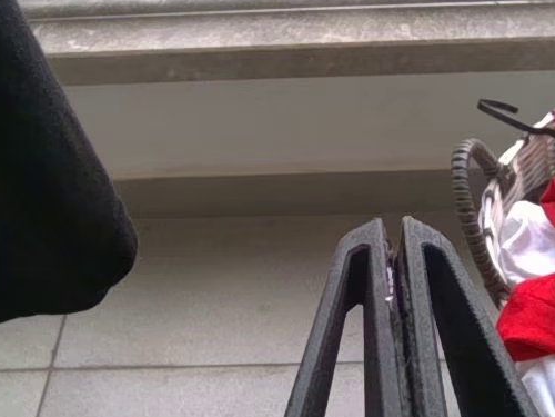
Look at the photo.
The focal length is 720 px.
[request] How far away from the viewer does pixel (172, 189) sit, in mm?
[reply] Approximately 983 millimetres
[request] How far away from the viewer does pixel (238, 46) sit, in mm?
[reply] Approximately 809 millimetres
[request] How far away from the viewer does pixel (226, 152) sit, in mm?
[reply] Approximately 930 millimetres
